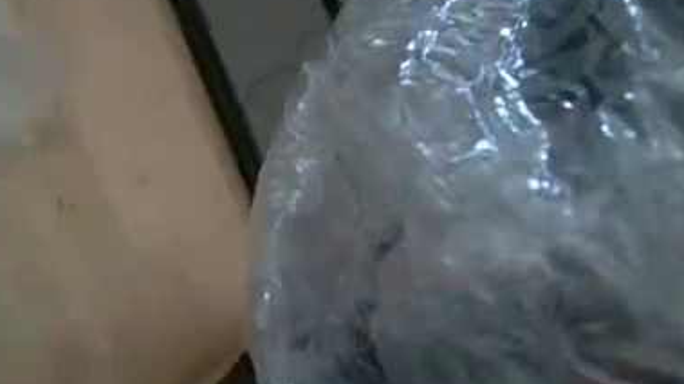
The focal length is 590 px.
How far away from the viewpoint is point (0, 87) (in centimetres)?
43.4

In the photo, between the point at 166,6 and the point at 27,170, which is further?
the point at 166,6

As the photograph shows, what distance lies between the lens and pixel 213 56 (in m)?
0.57

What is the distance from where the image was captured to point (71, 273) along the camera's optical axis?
0.43 meters

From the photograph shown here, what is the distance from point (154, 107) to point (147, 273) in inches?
5.89

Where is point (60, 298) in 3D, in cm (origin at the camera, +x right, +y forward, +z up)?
(-21.2, 42.1, -8.0)

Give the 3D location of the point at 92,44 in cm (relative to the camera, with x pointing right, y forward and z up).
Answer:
(-21.5, 49.2, 12.7)

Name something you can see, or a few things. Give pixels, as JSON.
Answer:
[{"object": "wrap", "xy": [477, 336]}]

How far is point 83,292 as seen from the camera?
0.43 m

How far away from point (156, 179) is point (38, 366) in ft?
0.58

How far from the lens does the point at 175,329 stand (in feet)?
1.55

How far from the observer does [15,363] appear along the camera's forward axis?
0.39 m

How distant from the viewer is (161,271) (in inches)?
18.81

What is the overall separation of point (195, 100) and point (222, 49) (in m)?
0.08

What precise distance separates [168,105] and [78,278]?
177 mm

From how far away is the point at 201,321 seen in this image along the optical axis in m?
0.49
